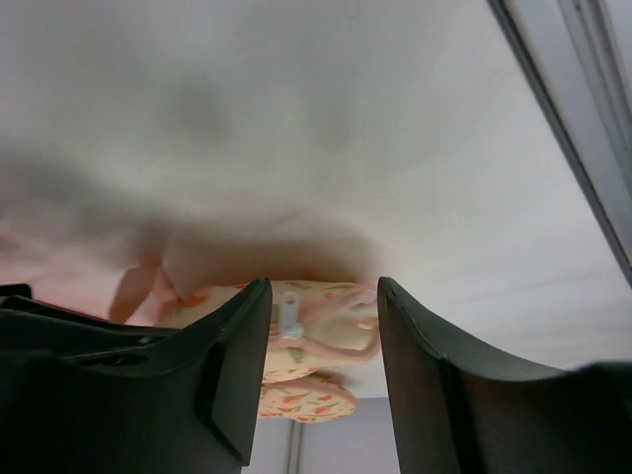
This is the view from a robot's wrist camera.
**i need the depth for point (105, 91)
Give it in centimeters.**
Approximately 14.3 cm.

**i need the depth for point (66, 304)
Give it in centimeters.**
Approximately 37.6 cm.

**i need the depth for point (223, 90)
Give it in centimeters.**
Approximately 13.9 cm.

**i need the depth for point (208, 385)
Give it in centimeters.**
Approximately 7.3 cm.

